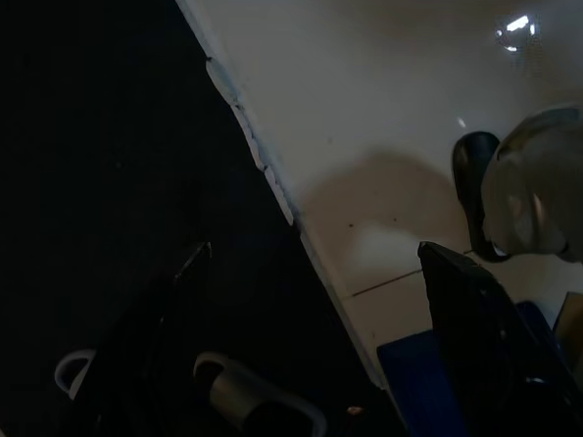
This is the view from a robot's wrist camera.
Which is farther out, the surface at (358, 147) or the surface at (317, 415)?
surface at (317, 415)
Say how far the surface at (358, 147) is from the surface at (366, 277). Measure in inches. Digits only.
8.3
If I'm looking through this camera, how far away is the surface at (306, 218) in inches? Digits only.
24.9
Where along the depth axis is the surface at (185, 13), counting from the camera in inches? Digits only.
22.7
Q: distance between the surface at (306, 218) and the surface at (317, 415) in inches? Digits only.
14.6
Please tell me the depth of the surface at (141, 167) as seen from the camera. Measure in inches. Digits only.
25.5
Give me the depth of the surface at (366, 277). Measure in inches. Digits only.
25.6
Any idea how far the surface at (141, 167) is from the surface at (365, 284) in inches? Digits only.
16.3
